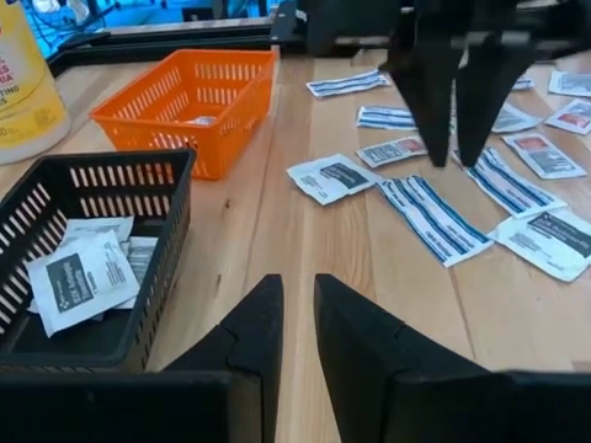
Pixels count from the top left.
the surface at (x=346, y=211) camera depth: 289 mm
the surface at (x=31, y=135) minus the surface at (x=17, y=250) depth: 131 mm
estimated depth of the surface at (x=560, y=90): 414 mm
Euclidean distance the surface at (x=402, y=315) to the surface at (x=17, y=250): 228 mm
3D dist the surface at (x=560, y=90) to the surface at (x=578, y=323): 294 mm
